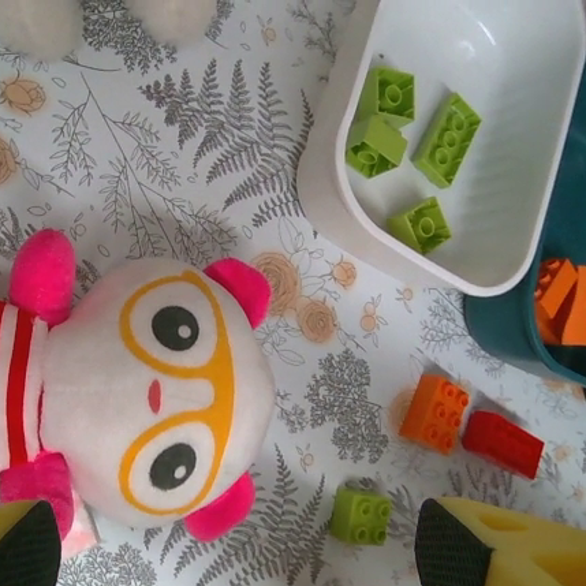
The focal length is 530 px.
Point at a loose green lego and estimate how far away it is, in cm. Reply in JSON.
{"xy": [361, 515], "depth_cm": 33.8}
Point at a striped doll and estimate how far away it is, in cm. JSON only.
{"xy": [59, 396], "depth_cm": 21.0}
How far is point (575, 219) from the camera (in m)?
0.468
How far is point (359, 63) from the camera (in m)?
0.289
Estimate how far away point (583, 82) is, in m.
0.410
